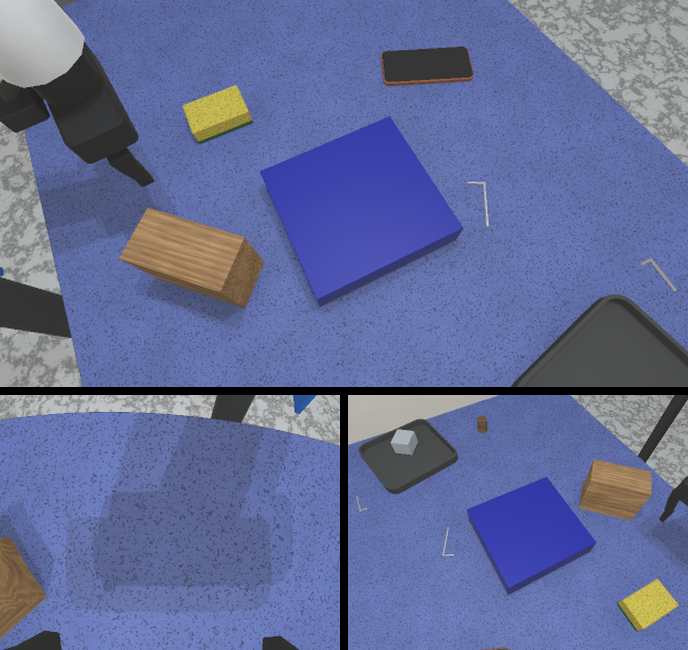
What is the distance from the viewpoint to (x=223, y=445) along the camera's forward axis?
0.628 feet

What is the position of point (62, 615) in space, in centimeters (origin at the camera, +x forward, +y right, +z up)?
(17.8, -8.8, -7.4)

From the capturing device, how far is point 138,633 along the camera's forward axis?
0.176 m

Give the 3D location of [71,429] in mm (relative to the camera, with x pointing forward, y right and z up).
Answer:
(196, -86, 82)

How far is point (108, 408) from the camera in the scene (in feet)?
3.898

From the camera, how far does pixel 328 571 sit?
0.582 ft

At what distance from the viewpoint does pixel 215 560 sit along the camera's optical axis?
0.181 metres

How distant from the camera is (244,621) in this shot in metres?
0.175

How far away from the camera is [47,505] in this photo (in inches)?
7.43

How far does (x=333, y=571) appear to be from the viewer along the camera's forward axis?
0.581 ft

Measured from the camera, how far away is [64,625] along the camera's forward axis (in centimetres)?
17.7
